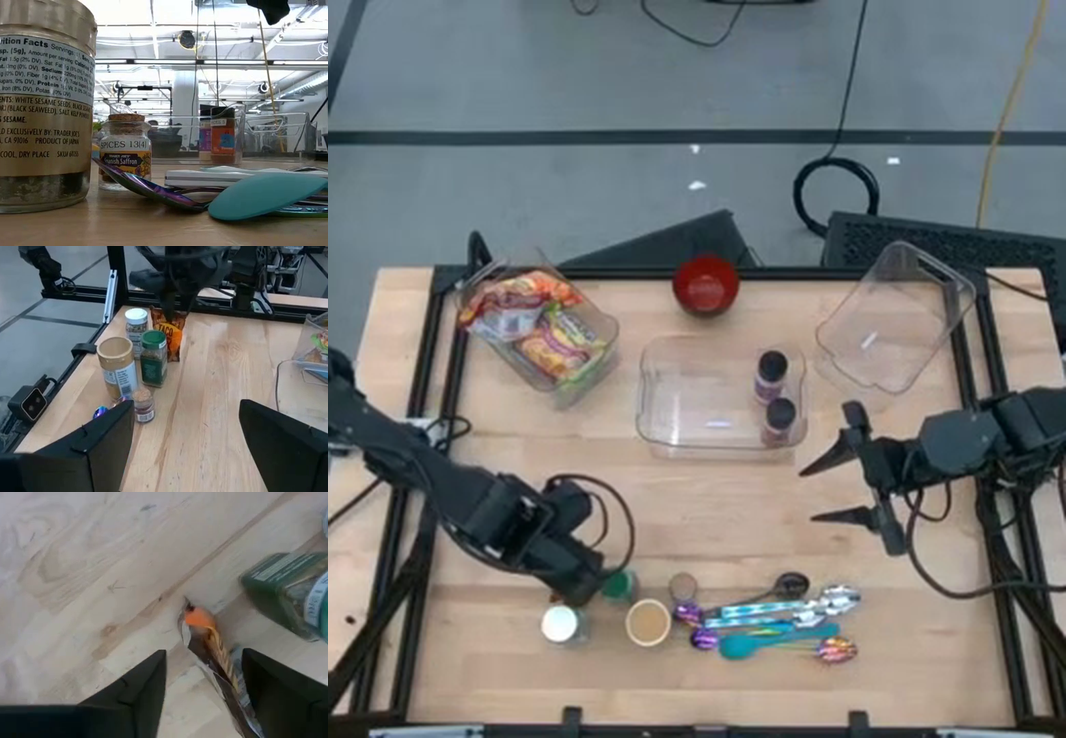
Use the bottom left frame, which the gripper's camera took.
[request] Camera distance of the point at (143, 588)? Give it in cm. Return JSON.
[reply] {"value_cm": 19.8}
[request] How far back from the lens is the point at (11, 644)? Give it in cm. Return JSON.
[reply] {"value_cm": 21.0}
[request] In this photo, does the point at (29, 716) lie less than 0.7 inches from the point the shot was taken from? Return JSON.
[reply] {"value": false}
